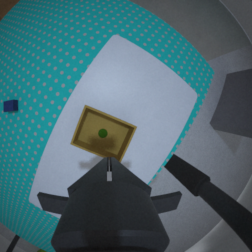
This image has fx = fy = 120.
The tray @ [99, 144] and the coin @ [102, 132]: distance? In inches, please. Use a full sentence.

The tray @ [99, 144] and the coin @ [102, 132] are 1.1 inches apart.

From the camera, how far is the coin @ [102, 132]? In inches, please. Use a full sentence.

From the viewpoint of this photo, the coin @ [102, 132] is 10.0 inches away.

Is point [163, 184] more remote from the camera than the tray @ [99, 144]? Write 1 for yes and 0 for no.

1

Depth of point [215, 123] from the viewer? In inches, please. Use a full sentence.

The estimated depth of point [215, 123] from the camera is 41.4 inches.

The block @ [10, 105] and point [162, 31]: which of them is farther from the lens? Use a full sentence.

In terms of distance to the camera, between the block @ [10, 105] and point [162, 31] the larger belongs to point [162, 31].

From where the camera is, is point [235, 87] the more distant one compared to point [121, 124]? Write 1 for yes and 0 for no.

1

